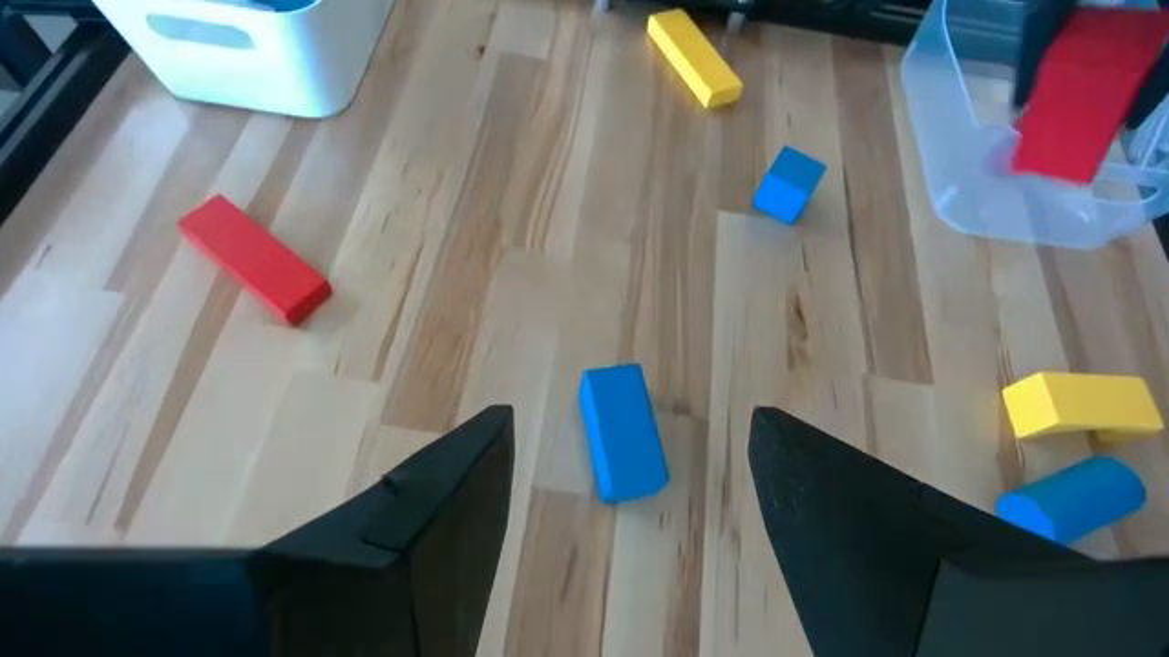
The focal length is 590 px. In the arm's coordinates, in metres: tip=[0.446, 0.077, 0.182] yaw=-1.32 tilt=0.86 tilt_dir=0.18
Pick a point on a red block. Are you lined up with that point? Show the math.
Red block: pixel (238, 243)
Spot straight below the gripper: (580, 573)
Gap right in the picture ≈ -0.192 m
Gap up in the picture ≈ 0.165 m
Picture right, in the arm's axes = (cos(yaw), sin(yaw)) = (cos(-1.32), sin(-1.32)) = (0.248, -0.969)
Picture up, in the arm's axes = (-sin(yaw), cos(yaw)) = (0.969, 0.248)
Move = gap right × picture right + gap up × picture up = -0.192 × (0.248, -0.969) + 0.165 × (0.969, 0.248) = (0.112, 0.227) m
Goal = tip + move = (0.446, 0.077) + (0.112, 0.227) = (0.558, 0.304) m
Length of the move = √(0.112² + 0.227²) = 0.253 m
Lined up (within 0.02 m)? 0.253 ≥ 0.02, so no
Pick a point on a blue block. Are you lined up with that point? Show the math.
Blue block: pixel (631, 473)
Spot straight below the gripper: (580, 573)
Gap right in the picture ≈ 0.021 m
Gap up in the picture ≈ 0.039 m
Picture right, in the arm's axes = (cos(yaw), sin(yaw)) = (cos(-1.32), sin(-1.32)) = (0.248, -0.969)
Picture up, in the arm's axes = (-sin(yaw), cos(yaw)) = (0.969, 0.248)
Move = gap right × picture right + gap up × picture up = 0.021 × (0.248, -0.969) + 0.039 × (0.969, 0.248) = (0.043, -0.011) m
Goal = tip + move = (0.446, 0.077) + (0.043, -0.011) = (0.489, 0.066) m
Length of the move = √(0.043² + (-0.011)²) = 0.044 m
Lined up (within 0.02 m)? 0.044 ≥ 0.02, so no
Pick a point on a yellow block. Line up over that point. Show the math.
Yellow block: pixel (696, 61)
Spot straight below the gripper: (580, 573)
Gap right in the picture ≈ 0.081 m
Gap up in the picture ≈ 0.345 m
Picture right, in the arm's axes = (cos(yaw), sin(yaw)) = (cos(-1.32), sin(-1.32)) = (0.248, -0.969)
Picture up, in the arm's axes = (-sin(yaw), cos(yaw)) = (0.969, 0.248)
Move = gap right × picture right + gap up × picture up = 0.081 × (0.248, -0.969) + 0.345 × (0.969, 0.248) = (0.354, 0.007) m
Goal = tip + move = (0.446, 0.077) + (0.354, 0.007) = (0.800, 0.084) m
Length of the move = √(0.354² + 0.007²) = 0.354 m
Lined up before moving (within 0.02 m)? 0.354 ≥ 0.02, so no
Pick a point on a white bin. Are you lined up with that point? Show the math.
White bin: pixel (258, 57)
Spot straight below the gripper: (580, 573)
Gap right in the picture ≈ -0.194 m
Gap up in the picture ≈ 0.271 m
Picture right, in the arm's axes = (cos(yaw), sin(yaw)) = (cos(-1.32), sin(-1.32)) = (0.248, -0.969)
Picture up, in the arm's axes = (-sin(yaw), cos(yaw)) = (0.969, 0.248)
Move = gap right × picture right + gap up × picture up = -0.194 × (0.248, -0.969) + 0.271 × (0.969, 0.248) = (0.214, 0.255) m
Goal = tip + move = (0.446, 0.077) + (0.214, 0.255) = (0.660, 0.332) m
Length of the move = √(0.214² + 0.255²) = 0.333 m
Lined up (within 0.02 m)? 0.333 ≥ 0.02, so no
